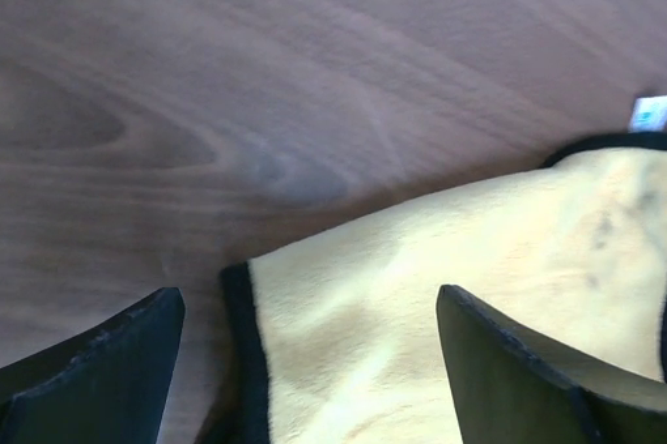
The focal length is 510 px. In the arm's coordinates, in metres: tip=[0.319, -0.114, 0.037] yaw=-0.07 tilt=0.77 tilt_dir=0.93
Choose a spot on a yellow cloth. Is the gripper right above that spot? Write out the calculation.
Yellow cloth: at (565, 247)
Spot straight below the gripper: (280, 275)
Error right in the image: about 0.159 m
Error up in the image: about -0.016 m (measured parallel to the ground, though from here the point appears above the landing spot)
Image right, in the arm's axes = (cos(yaw), sin(yaw)) = (cos(-0.07), sin(-0.07)) = (0.998, -0.070)
Image up, in the arm's axes = (-sin(yaw), cos(yaw)) = (0.070, 0.998)
Move = error right * image right + error up * image up = 0.159 * (0.998, -0.070) + (-0.016) * (0.070, 0.998) = (0.158, -0.027) m
Target = tip + move = (0.319, -0.114) + (0.158, -0.027) = (0.477, -0.141) m
Length of the move = sqrt(0.158^2 + (-0.027)^2) = 0.160 m
Lined up (within 0.02 m)? 0.160 >= 0.02, so no
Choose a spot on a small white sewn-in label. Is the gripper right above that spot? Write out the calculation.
Small white sewn-in label: at (653, 111)
Spot straight below the gripper: (280, 275)
Error right in the image: about 0.214 m
Error up in the image: about 0.048 m
Image right, in the arm's axes = (cos(yaw), sin(yaw)) = (cos(-0.07), sin(-0.07)) = (0.998, -0.070)
Image up, in the arm's axes = (-sin(yaw), cos(yaw)) = (0.070, 0.998)
Move = error right * image right + error up * image up = 0.214 * (0.998, -0.070) + 0.048 * (0.070, 0.998) = (0.217, 0.033) m
Target = tip + move = (0.319, -0.114) + (0.217, 0.033) = (0.536, -0.081) m
Length of the move = sqrt(0.217^2 + 0.033^2) = 0.219 m
Lined up (within 0.02 m)? 0.219 >= 0.02, so no
